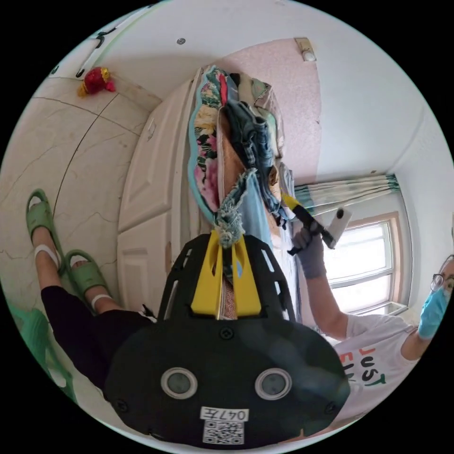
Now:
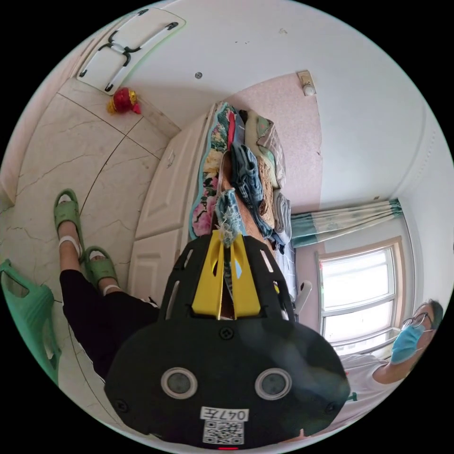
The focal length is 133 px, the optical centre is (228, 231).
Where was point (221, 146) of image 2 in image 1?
[215, 102]
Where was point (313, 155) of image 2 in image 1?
[311, 123]
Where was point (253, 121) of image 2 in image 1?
[247, 83]
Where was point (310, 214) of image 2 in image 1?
[307, 186]
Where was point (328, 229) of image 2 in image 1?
[326, 202]
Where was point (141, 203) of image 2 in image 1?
[121, 187]
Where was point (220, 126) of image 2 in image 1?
[211, 84]
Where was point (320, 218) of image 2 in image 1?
[317, 191]
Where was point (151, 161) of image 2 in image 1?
[129, 138]
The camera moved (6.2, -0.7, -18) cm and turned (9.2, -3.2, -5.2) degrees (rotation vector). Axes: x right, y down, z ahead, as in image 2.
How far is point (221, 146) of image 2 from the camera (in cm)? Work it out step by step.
Match in image 1: (215, 102)
Lens distortion: too large to triangulate
Depth: about 74.1 cm
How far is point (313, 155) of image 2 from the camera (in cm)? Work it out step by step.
Match in image 1: (311, 123)
Lens distortion: too large to triangulate
Depth: about 158.4 cm
